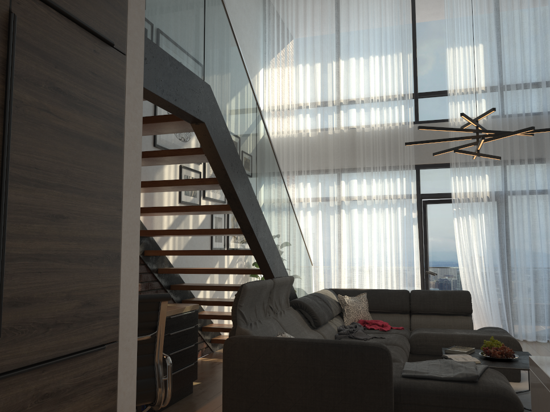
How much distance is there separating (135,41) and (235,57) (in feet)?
5.87

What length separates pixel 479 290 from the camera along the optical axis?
674cm

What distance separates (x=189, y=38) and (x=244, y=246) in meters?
4.39

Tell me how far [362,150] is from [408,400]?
503cm

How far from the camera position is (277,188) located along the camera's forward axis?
481 cm

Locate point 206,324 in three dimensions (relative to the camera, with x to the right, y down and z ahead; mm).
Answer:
(-799, 1390, 5907)

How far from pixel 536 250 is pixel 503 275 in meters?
0.53

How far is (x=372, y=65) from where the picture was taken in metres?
7.68

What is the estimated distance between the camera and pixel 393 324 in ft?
18.2

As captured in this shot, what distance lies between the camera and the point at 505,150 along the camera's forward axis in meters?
6.98

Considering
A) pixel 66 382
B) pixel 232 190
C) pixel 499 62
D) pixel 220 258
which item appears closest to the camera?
pixel 66 382

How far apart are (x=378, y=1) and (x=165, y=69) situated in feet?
19.6

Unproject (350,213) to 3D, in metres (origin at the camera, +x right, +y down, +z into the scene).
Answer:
(1.13, 0.12, 7.60)

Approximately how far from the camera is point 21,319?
1.50 meters

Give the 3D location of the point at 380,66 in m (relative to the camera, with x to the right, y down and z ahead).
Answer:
(1.60, -2.12, 7.61)

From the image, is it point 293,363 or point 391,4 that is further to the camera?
point 391,4

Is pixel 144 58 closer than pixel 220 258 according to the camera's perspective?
Yes

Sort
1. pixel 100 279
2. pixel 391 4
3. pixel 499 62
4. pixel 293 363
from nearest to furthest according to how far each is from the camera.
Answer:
pixel 100 279, pixel 293 363, pixel 499 62, pixel 391 4

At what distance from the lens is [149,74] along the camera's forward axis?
2.55 metres

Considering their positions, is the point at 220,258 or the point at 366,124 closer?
the point at 220,258

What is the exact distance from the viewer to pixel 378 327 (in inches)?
203

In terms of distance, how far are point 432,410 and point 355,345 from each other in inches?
22.4

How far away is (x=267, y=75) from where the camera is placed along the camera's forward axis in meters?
8.11
